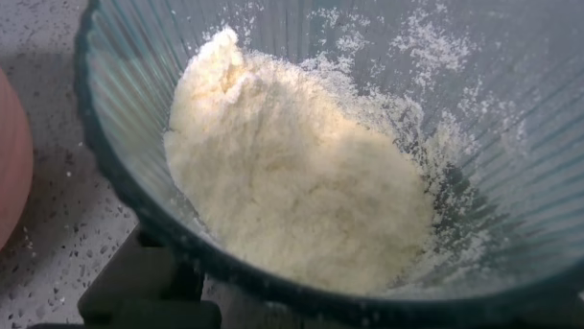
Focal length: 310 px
### Kindly provide the distance between the surface at (59, 178) and the surface at (66, 107).
4.3 cm

### Give the 3D distance separating the surface at (129, 223) and the surface at (49, 310).
4.1 cm

### How far is the surface at (65, 294) away from the surface at (59, 35)?
15.7 cm

### depth from camera for the surface at (56, 319)
11.5 cm

### For the surface at (59, 35) and the surface at (129, 223), how much farther from the camera is the first?
5.6 cm

### For this photo, is the surface at (65, 294) or the surface at (66, 107) closer to the camera?
the surface at (65, 294)

### Pick the farther one: the surface at (49, 310) or the surface at (59, 178).
the surface at (59, 178)

